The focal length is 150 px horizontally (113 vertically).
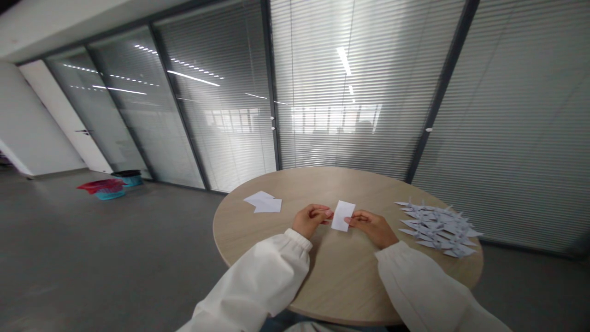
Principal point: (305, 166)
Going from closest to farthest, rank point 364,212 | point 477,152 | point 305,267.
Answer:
1. point 305,267
2. point 364,212
3. point 477,152

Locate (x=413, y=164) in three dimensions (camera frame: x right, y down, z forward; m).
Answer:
(0.785, -0.024, 1.068)

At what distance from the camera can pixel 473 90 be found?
85.2 cm

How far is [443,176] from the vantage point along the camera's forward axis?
1.02m

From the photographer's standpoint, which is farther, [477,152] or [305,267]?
[477,152]

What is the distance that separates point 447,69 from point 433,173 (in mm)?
813

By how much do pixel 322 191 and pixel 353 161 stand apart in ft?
5.17

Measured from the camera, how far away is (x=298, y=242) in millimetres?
284

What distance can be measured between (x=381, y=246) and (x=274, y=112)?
128.8 centimetres

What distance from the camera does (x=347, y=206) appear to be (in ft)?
1.17

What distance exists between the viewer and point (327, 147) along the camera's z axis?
2.81m

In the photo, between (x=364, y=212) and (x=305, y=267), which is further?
(x=364, y=212)

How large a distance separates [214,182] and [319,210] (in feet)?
7.46

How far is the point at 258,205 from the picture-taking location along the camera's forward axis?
523 millimetres

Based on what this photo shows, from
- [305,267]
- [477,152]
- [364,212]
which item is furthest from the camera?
[477,152]

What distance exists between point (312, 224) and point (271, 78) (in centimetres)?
134.6

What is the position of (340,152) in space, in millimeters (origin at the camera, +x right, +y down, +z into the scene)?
(571, -311, 2432)

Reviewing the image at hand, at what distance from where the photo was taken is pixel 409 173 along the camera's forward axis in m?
1.08

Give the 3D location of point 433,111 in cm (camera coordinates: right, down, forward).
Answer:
(78.7, -45.3, 90.4)

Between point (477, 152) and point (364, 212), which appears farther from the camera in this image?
point (477, 152)

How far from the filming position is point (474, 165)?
957 millimetres

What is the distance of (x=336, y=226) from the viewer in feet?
1.15

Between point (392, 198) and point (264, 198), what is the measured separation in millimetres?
504
